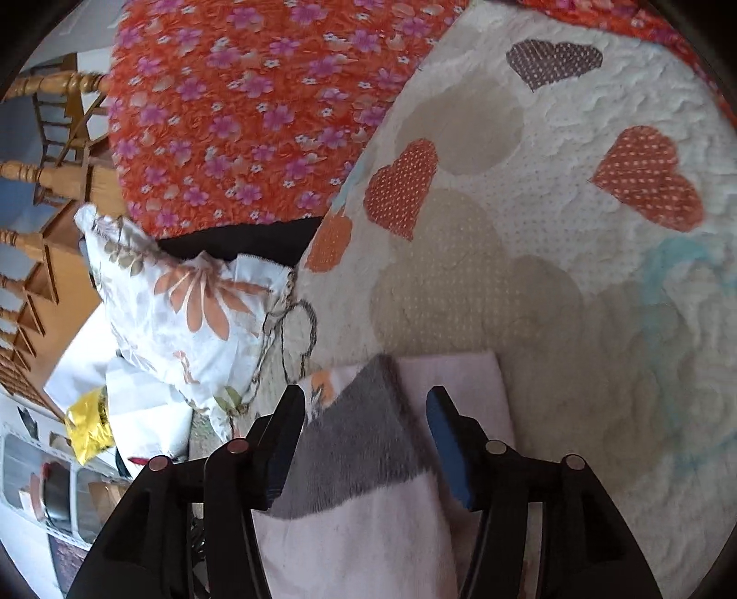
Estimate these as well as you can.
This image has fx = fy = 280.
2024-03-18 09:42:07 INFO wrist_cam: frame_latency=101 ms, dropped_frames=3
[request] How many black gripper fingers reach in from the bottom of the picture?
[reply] There are two black gripper fingers.
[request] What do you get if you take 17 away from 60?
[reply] Taking 17 away from 60 leaves 43.
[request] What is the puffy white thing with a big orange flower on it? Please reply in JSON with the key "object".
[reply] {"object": "pillow"}
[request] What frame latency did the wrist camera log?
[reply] The logged frame latency was 101 ms.
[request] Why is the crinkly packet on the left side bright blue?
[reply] It's yellow, not blue.
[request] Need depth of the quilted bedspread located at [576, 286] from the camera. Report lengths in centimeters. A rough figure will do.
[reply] 10 centimetres
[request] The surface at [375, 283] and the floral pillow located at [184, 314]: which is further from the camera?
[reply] the floral pillow located at [184, 314]
